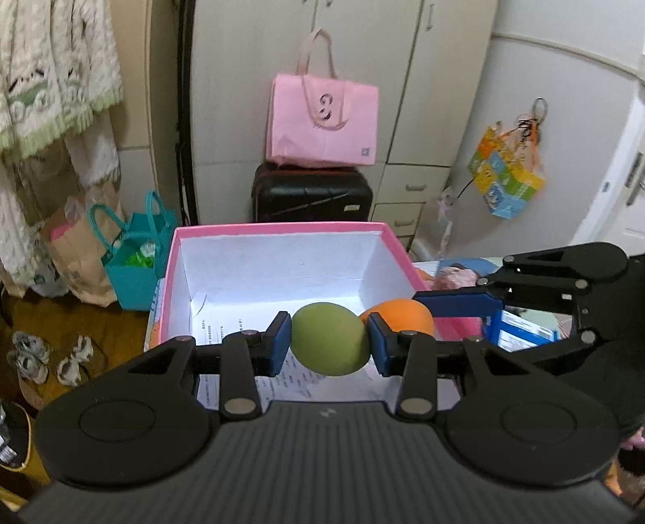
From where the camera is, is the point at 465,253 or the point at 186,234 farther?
the point at 465,253

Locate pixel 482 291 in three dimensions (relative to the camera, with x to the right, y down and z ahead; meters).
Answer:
(0.089, 0.024, 0.154)

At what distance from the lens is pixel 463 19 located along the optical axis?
2.520 feet

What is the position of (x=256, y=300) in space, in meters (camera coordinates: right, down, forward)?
(-0.076, 0.057, 0.322)

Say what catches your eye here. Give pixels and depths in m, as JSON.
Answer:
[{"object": "black suitcase", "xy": [313, 193], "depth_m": 0.839}, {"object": "pink bag", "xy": [322, 120], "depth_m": 0.811}, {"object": "orange ball", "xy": [403, 317], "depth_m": 0.157}, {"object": "open pink box", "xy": [281, 229], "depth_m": 0.273}, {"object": "green soft ball", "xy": [329, 338], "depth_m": 0.148}, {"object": "teal bag", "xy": [136, 257], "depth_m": 0.817}]

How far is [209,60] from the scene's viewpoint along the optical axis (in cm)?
69.2

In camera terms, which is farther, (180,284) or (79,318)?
(79,318)

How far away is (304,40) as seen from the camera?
28.79 inches

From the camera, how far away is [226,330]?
293 millimetres

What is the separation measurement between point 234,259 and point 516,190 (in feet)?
2.86

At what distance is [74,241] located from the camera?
0.65 metres

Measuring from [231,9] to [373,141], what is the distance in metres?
0.58

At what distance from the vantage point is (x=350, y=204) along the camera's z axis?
0.89m

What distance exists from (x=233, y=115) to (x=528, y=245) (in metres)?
1.04

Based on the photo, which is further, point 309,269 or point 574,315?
point 309,269

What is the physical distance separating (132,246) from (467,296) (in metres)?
0.96

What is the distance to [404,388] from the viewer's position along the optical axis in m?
0.07

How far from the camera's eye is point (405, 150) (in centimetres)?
109.5
